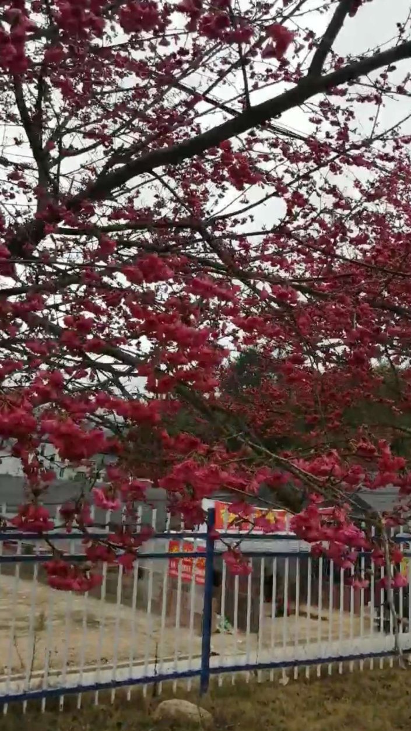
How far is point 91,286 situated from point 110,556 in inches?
52.9

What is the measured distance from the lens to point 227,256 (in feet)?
14.3

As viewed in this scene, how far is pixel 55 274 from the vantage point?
4.08 metres

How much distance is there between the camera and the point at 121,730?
16.1ft

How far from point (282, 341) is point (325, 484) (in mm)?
3130

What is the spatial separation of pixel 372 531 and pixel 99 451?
1.48m

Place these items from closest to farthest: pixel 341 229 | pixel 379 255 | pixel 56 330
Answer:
pixel 56 330
pixel 379 255
pixel 341 229

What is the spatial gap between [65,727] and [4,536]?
1433 millimetres

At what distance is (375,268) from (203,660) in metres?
3.79

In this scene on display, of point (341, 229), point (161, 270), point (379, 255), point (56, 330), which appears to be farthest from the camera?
point (341, 229)

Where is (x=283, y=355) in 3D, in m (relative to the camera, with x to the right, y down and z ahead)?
(0.87, -0.11, 7.77)

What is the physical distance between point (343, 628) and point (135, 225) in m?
5.34

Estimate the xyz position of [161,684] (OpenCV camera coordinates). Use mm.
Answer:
(-366, 2668, 5781)

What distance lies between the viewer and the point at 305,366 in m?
6.88

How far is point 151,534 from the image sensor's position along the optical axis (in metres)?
3.26

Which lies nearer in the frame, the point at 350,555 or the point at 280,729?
the point at 350,555

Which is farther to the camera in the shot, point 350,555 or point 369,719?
point 369,719

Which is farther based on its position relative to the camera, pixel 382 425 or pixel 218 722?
pixel 382 425

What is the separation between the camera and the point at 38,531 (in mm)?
2704

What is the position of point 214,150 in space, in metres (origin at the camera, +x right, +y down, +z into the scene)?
(0.06, -1.59, 5.10)

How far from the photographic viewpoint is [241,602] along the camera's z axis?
29.1 feet

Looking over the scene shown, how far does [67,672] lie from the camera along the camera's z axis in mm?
5377

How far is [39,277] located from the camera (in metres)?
4.36
